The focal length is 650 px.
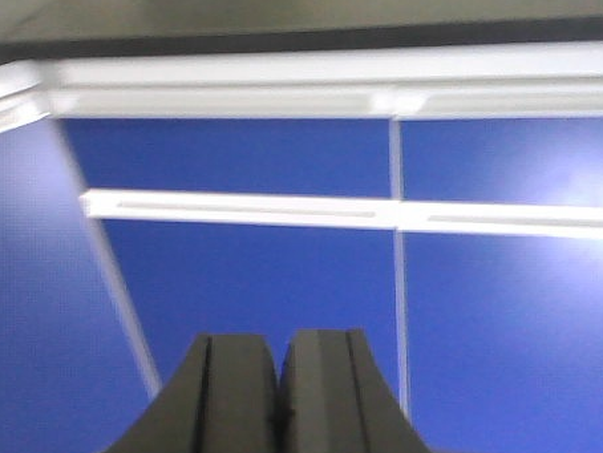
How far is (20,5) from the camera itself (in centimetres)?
74.5

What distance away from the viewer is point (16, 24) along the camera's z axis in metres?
0.694

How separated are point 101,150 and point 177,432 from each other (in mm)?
706

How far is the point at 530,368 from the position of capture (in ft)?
2.730

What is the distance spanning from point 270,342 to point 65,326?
10.98 inches

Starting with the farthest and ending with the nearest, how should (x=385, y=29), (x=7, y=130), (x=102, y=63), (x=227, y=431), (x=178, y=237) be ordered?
(x=178, y=237)
(x=7, y=130)
(x=102, y=63)
(x=385, y=29)
(x=227, y=431)

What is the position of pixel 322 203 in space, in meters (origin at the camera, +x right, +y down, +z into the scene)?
(0.024, -0.025, 0.737)

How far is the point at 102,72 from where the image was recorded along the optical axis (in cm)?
66.7

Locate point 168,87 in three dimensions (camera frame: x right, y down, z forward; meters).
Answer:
(-0.138, -0.144, 0.667)

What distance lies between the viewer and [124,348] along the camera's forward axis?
93.5cm

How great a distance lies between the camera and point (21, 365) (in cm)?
86.1

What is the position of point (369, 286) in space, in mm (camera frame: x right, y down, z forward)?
(84, 73, 801)

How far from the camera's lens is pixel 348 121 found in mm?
662

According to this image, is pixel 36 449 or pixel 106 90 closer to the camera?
pixel 106 90

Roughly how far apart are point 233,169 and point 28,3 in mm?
313

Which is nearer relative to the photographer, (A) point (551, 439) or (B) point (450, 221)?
(B) point (450, 221)

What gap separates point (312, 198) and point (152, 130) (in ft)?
0.638

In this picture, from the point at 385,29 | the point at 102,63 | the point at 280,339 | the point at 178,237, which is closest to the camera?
the point at 385,29

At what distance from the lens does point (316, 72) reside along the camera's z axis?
620mm

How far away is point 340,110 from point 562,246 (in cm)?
27.8

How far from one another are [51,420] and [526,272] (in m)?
0.674

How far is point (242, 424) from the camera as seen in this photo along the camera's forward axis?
0.093 metres

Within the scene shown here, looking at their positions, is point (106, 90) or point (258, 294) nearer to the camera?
point (106, 90)
